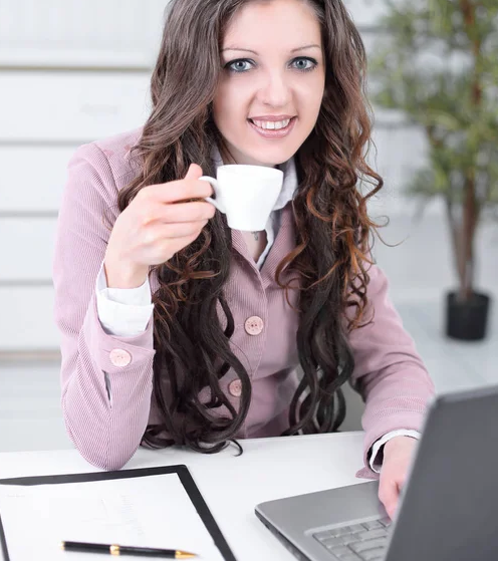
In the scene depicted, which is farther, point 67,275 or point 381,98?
point 381,98

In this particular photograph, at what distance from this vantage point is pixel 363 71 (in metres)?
1.50

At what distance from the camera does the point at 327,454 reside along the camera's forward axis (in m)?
1.22

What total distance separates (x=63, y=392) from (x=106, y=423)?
0.39 feet

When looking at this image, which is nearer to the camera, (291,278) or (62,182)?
(291,278)

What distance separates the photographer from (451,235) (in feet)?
12.0

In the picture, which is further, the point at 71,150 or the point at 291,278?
the point at 71,150

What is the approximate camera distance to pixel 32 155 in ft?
10.4

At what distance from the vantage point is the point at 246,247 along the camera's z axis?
138 centimetres

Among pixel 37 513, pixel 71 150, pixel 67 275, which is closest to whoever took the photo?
pixel 37 513

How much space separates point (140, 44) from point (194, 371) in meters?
2.32

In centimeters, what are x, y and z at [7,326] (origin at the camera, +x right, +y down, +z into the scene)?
(-95, 18, 331)

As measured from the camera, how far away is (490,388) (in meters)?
0.72

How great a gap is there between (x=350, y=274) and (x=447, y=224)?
263 centimetres

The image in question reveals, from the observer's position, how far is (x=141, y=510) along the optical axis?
1.01 m

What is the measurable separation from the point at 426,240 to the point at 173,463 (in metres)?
3.19

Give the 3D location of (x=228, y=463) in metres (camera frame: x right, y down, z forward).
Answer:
(-0.03, 0.25, 1.17)

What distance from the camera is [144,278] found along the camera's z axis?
108cm

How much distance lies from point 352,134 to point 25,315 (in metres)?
2.13

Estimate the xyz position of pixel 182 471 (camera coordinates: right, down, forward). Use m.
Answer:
(-0.09, 0.26, 1.13)

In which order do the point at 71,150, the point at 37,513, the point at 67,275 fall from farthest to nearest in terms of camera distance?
1. the point at 71,150
2. the point at 67,275
3. the point at 37,513

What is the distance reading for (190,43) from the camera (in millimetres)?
1305

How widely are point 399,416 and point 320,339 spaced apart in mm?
228
